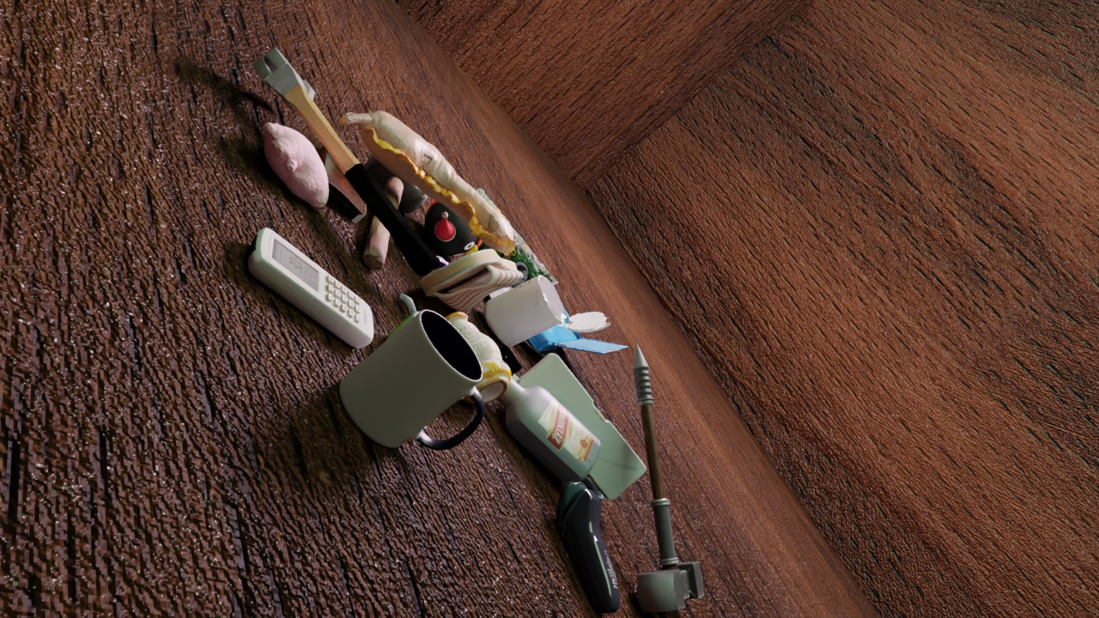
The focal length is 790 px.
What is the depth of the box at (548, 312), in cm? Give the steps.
Edge pixels: (493, 332), (603, 313)
Actual span ≈ 16.2 cm
Span in the image = √((603 − 493)² + (332 − 313)²) = 112 px
Depth = focal length × actual span / span in the image = 790 × 16.2 / 112 = 114.3 cm
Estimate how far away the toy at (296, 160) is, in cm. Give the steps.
Edge pixels: (263, 125), (328, 199)
Actual span ≈ 10.9 cm
Span in the image = √((328 − 263)² + (199 − 125)²) = 98 px
Depth = focal length × actual span / span in the image = 790 × 10.9 / 98 = 87.9 cm
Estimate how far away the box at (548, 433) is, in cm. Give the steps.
Edge pixels: (519, 377), (616, 498)
Actual span ≈ 20.3 cm
Span in the image = √((616 − 519)² + (498 − 377)²) = 155 px
Depth = focal length × actual span / span in the image = 790 × 20.3 / 155 = 103.5 cm
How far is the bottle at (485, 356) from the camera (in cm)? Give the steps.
Edge pixels: (460, 311), (498, 398)
Actual span ≈ 10.8 cm
Span in the image = √((498 − 460)² + (398 − 311)²) = 95 px
Depth = focal length × actual span / span in the image = 790 × 10.8 / 95 = 89.8 cm
